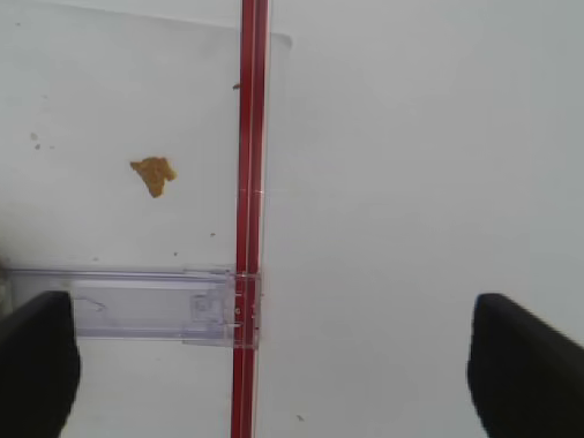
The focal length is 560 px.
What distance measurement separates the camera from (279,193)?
25.4 cm

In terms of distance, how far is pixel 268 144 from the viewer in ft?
0.805

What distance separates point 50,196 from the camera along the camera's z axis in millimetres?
248

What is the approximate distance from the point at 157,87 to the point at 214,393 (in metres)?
0.156

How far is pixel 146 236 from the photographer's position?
0.258 meters

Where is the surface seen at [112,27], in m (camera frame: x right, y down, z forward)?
(-0.073, -0.078, 0.224)

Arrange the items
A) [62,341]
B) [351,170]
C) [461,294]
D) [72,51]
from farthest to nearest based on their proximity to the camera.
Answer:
[461,294] > [351,170] > [72,51] > [62,341]

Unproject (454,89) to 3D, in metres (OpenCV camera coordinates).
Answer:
(0.069, -0.056, 0.241)

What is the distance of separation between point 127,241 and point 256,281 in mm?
63

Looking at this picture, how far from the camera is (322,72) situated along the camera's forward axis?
235mm

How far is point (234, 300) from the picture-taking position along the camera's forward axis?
0.272 m

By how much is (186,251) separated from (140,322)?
44 mm

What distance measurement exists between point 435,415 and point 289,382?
79mm

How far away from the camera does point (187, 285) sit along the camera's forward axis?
10.56 inches

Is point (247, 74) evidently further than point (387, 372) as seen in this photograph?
No

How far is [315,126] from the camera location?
243 millimetres

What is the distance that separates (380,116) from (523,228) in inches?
3.43

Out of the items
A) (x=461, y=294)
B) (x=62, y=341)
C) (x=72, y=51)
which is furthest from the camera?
(x=461, y=294)

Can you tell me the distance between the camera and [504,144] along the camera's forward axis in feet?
0.823

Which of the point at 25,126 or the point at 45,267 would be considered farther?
the point at 45,267

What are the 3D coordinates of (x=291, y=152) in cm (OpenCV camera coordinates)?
(0.0, -2.9, 24.7)

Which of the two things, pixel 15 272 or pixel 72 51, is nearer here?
pixel 72 51

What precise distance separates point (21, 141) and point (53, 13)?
0.057 metres
